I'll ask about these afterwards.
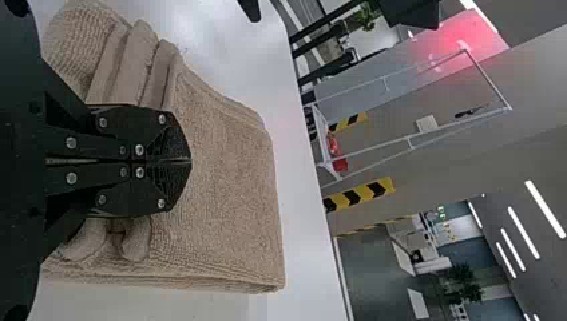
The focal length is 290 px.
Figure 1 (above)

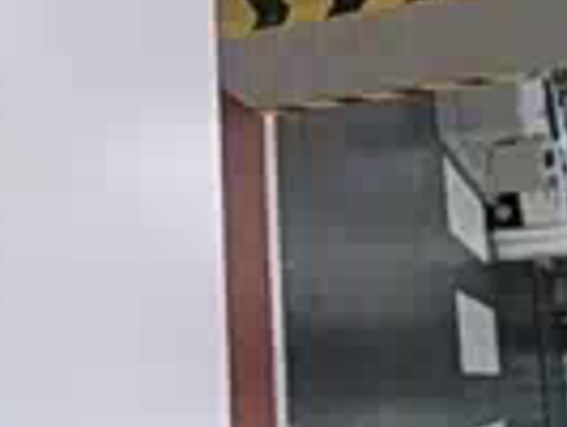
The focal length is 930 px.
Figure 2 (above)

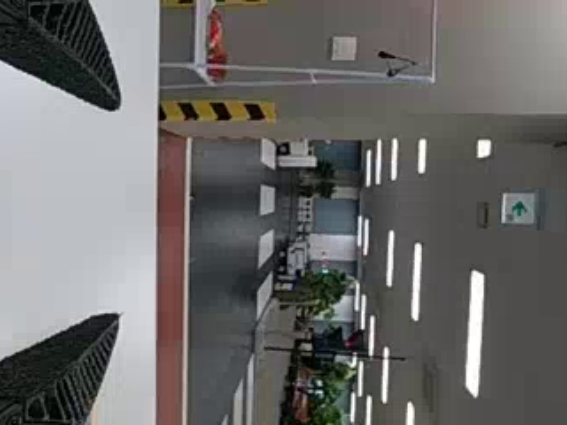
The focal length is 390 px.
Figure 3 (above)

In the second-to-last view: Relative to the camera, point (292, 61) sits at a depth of 2.54 meters.
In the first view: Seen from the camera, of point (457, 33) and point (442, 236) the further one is point (442, 236).
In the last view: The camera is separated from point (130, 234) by 0.53 meters.
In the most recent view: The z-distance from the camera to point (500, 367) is 3.44 meters.
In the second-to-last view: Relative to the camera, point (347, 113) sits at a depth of 4.33 meters.
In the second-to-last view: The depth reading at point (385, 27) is 2.33 meters.
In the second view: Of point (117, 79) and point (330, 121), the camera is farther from point (330, 121).
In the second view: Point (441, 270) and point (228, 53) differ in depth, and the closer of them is point (228, 53).
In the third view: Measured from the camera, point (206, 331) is 3.86 meters away.
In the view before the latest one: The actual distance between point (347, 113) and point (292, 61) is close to 1.81 meters.
